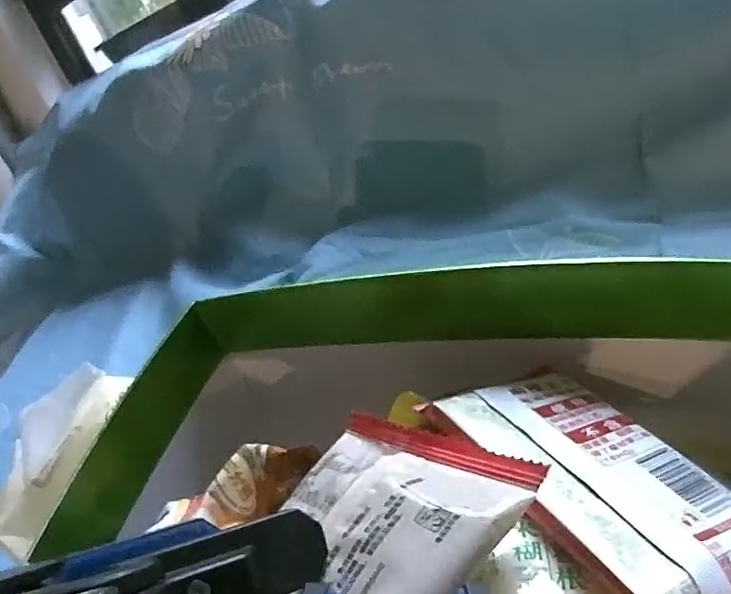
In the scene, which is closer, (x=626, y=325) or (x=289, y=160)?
(x=626, y=325)

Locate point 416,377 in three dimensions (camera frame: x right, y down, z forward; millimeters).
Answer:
(21, 34, 242)

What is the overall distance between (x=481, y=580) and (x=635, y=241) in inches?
9.30

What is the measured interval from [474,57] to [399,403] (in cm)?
28.2

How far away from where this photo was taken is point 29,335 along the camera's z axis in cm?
56.3

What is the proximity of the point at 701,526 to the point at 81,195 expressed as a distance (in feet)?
2.07

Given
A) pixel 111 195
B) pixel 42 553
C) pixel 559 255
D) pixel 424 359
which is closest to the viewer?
pixel 42 553

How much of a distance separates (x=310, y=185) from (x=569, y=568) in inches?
14.68

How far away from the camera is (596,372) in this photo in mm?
209

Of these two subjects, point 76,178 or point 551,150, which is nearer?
point 551,150

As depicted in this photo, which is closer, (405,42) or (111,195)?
(405,42)

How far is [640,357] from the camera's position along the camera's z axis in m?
0.20

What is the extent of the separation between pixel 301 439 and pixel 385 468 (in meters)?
0.14

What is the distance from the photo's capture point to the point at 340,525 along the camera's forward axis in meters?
0.13

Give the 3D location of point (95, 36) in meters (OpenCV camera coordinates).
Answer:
(-0.617, -0.650, 1.173)

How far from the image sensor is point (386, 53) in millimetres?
410

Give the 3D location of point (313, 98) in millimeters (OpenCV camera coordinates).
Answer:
(-41, -157, 438)

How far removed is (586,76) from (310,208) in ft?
0.73

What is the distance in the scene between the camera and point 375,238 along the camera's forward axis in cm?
39.2

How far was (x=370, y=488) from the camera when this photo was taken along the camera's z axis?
136 millimetres

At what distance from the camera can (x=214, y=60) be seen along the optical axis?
18.20 inches

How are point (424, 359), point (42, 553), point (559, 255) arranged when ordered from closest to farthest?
point (42, 553), point (424, 359), point (559, 255)

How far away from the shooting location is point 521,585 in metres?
0.12
